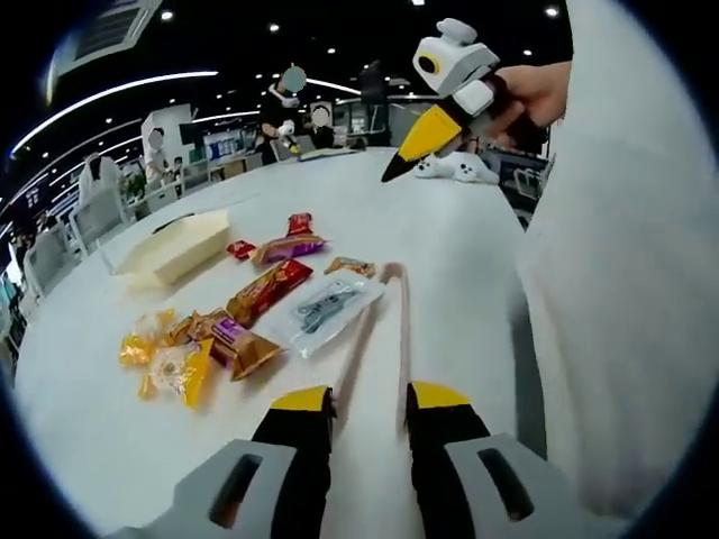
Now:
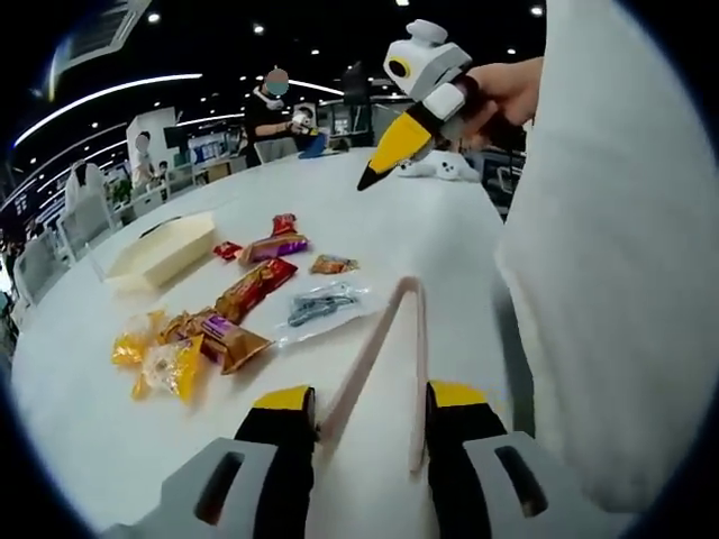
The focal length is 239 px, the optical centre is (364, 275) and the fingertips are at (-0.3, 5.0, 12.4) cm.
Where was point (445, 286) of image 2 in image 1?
[461, 291]
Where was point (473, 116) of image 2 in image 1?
[500, 114]
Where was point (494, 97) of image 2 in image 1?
[521, 98]
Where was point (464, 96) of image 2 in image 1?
[493, 93]
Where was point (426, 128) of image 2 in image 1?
[457, 122]
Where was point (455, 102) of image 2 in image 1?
[485, 99]
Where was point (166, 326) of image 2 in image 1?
[176, 326]
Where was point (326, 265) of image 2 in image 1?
[342, 268]
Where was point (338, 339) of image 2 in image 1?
[350, 345]
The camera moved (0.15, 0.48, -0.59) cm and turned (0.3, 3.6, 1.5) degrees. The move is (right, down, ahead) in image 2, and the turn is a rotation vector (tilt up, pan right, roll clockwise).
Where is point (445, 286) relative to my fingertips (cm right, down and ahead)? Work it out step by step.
Match in image 1: (461, 291)
Lens distortion: small
Corrected for the turn = (461, 291) rotated by (-0.3, -3.6, -1.5) degrees = (444, 290)
Disparity in y = 290 − 286 = 4 px, too small to triangulate
Depth by eye ≈ 19.6 cm
Right of the camera ≈ 7.0 cm
Down from the camera ≈ 1.0 cm
Offset = (right, down, depth) − fingertips = (7.0, 1.0, 19.6) − (-0.3, 5.0, 12.4) = (7.3, -4.0, 7.2) cm
Between the fingers? no
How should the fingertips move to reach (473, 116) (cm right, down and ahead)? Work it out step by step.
Match in image 1: (500, 114)
Lens distortion: too large to triangulate
Depth by eye ≈ 17.3 cm
Right of the camera ≈ 10.5 cm
Down from the camera ≈ -15.2 cm
Offset = (right, down, depth) − fingertips = (10.5, -15.2, 17.3) − (-0.3, 5.0, 12.4) = (10.8, -20.2, 4.9) cm
Between the fingers? no
